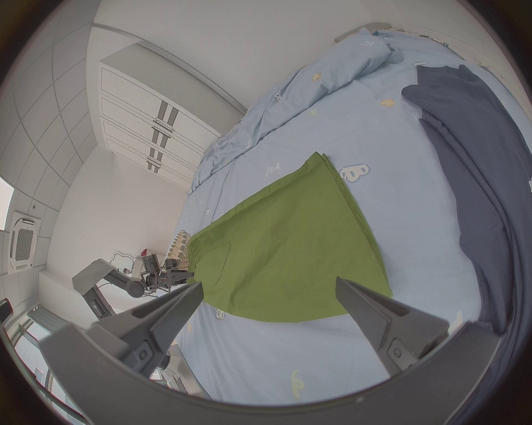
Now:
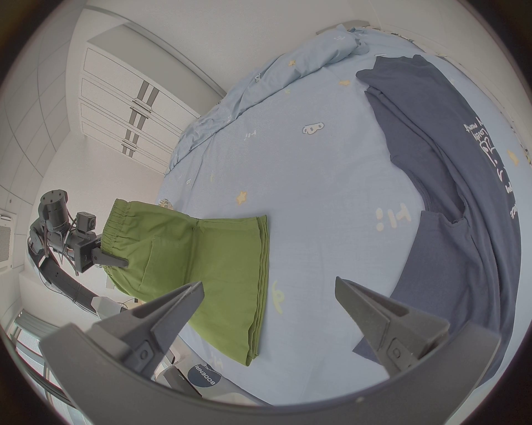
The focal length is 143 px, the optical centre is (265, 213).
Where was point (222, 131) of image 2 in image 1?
[242, 157]
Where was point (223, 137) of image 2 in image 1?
[243, 166]
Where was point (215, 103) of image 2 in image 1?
[235, 123]
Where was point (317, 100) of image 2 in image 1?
[356, 127]
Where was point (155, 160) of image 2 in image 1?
[179, 177]
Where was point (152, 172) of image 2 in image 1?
[178, 188]
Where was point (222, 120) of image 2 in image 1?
[242, 144]
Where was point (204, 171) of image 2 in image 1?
[223, 205]
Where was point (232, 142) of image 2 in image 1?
[253, 175]
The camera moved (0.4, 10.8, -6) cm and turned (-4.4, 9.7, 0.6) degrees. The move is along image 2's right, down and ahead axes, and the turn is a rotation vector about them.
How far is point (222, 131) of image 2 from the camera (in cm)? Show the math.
In image 1: (242, 157)
Lens distortion: too large to triangulate
Depth ≈ 63.3 cm
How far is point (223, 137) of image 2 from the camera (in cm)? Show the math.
In image 1: (243, 166)
Lens distortion: too large to triangulate
Depth ≈ 59.2 cm
